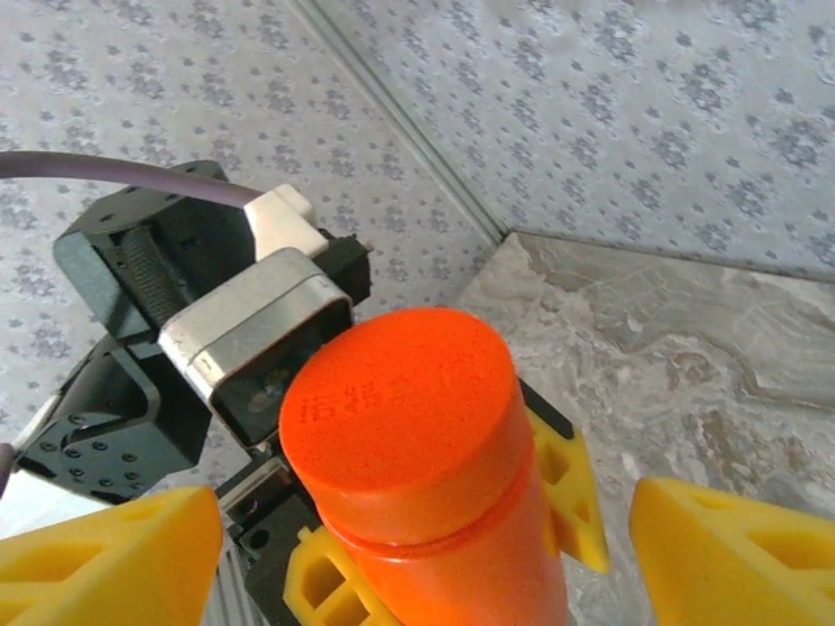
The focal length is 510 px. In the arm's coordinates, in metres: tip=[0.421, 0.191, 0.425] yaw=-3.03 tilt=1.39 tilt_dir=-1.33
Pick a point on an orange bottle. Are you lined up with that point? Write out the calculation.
Orange bottle: at (405, 429)
Where the gripper would land if it went straight down: (425, 506)
Gap right in the image ≈ 0.005 m (as if seen from straight overhead; perspective puts the point's pixel left of the landing spot)
Gap up in the image ≈ 0.008 m
Image right, in the arm's axes = (cos(yaw), sin(yaw)) = (cos(-3.03), sin(-3.03)) = (-0.994, -0.111)
Image up, in the arm's axes = (-sin(yaw), cos(yaw)) = (0.111, -0.994)
Move = gap right × image right + gap up × image up = 0.005 × (-0.994, -0.111) + 0.008 × (0.111, -0.994) = (-0.004, -0.009) m
Target = tip + move = (0.421, 0.191) + (-0.004, -0.009) = (0.417, 0.182) m
Length of the move = √((-0.004)² + (-0.009)²) = 0.010 m
Lined up (within 0.02 m)? 0.010 < 0.02, so yes
